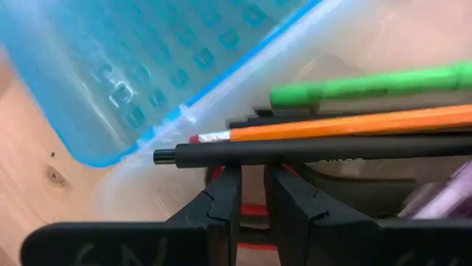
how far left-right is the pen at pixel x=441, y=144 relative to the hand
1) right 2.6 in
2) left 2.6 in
1)
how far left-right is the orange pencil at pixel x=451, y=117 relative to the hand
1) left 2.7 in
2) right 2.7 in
2)
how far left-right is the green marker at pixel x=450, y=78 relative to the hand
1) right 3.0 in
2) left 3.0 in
1)
